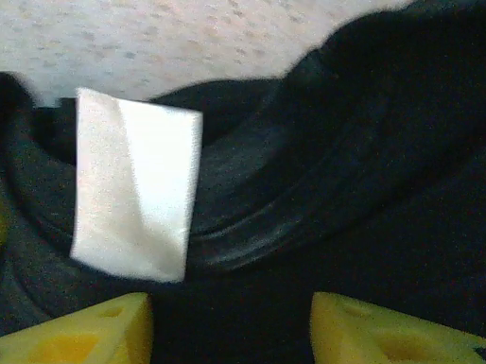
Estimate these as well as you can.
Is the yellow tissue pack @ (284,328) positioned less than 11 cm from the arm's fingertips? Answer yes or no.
I can't tell, because I don't see any yellow tissue pack.
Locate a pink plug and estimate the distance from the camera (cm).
I'd need a view that shows the pink plug, and this one doesn't.
